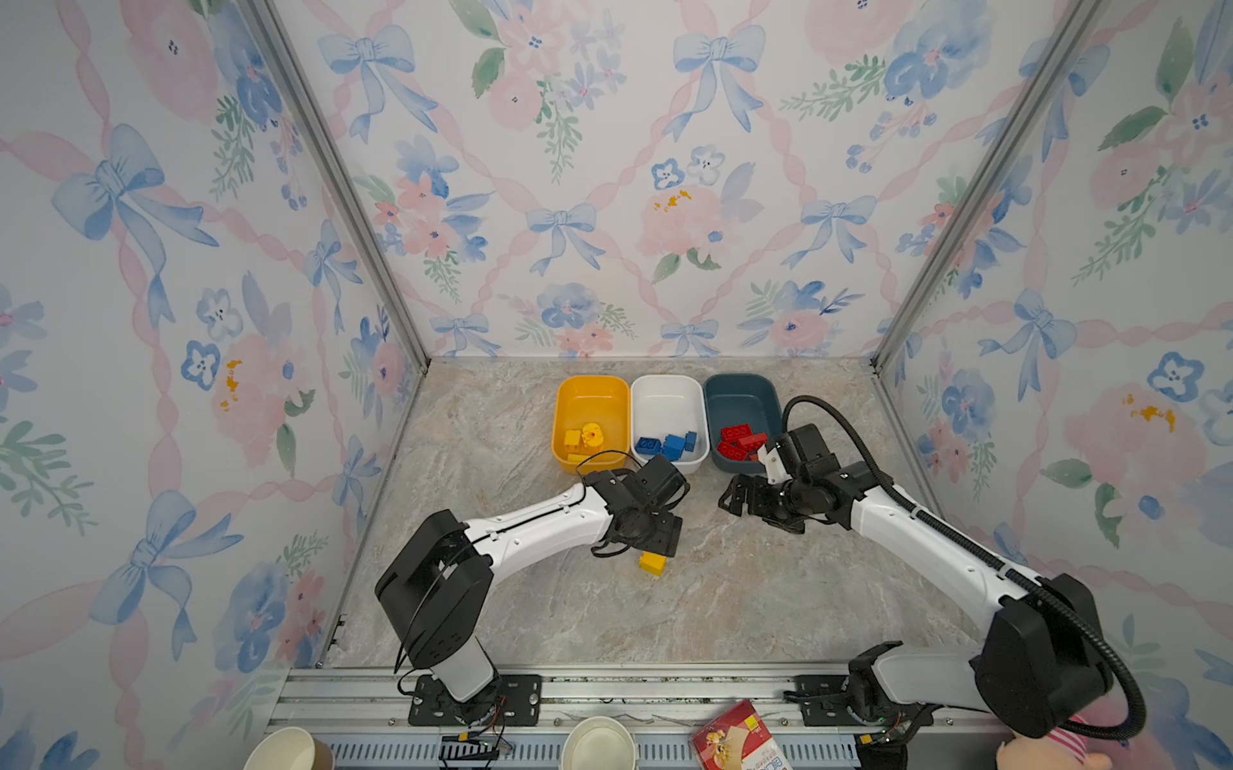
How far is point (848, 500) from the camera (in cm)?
58.4
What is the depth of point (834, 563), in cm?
90.3
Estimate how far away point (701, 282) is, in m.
1.100
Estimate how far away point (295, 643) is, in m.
0.793
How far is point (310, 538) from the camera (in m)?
0.827
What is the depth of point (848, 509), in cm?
58.9
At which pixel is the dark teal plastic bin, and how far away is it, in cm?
(751, 400), 113.4 cm
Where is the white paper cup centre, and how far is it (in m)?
(604, 742), 0.727 m
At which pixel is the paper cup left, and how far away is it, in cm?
(286, 745), 64.7 cm
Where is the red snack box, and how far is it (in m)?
(738, 736), 0.695 m
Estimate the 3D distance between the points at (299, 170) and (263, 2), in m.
0.218
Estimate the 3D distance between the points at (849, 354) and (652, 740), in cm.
100.3
